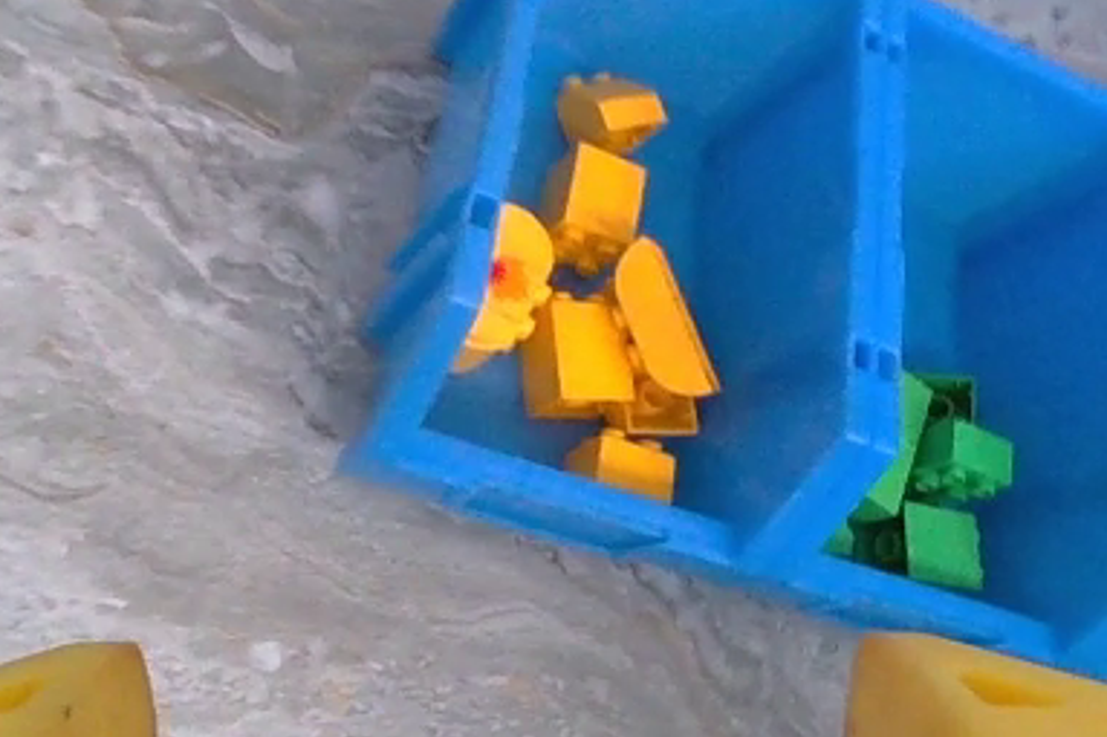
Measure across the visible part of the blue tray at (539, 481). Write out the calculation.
True size: about 24.9 cm
Edges: (844, 622), (1009, 41)
Size in the image = sqrt((1009 - 844)^2 + (622 - 41)^2) = 604 px
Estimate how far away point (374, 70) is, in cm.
48.3
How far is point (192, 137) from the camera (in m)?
0.439
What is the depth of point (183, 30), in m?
0.454
